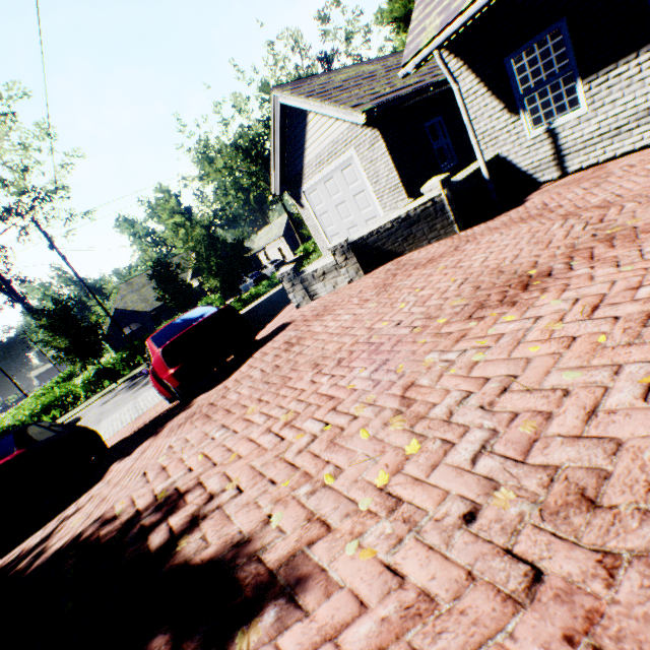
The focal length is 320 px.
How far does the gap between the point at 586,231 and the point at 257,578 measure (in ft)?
15.5

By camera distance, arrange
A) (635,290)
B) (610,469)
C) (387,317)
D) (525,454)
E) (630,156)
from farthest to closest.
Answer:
(630,156) → (387,317) → (635,290) → (525,454) → (610,469)

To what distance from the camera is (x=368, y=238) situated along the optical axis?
6.66 meters

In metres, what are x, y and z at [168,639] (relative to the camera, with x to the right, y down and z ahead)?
(-0.87, 1.74, 1.80)

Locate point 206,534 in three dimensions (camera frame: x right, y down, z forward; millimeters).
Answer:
(-867, 1538, 2383)

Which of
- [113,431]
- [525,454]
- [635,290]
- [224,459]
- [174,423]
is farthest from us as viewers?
[113,431]

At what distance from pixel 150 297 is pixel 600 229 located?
135 feet

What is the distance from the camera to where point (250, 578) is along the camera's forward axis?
187 cm

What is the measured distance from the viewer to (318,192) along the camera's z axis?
12.3 m

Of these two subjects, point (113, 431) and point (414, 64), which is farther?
point (113, 431)

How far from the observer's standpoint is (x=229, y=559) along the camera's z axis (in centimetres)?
207

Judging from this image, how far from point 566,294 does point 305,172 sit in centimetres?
1114

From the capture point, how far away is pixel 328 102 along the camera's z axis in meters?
9.09

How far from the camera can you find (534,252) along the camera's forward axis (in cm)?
393

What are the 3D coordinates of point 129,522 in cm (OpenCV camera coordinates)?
(-186, 187, 308)

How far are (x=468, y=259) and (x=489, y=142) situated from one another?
4491 mm

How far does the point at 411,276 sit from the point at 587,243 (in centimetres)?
221

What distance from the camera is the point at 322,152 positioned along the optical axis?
11000 mm

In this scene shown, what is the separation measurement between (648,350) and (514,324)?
91cm

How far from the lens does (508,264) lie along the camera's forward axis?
12.9ft

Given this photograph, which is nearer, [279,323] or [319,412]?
[319,412]

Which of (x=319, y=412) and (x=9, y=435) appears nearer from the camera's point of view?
(x=319, y=412)

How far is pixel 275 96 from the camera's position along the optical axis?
33.9 ft
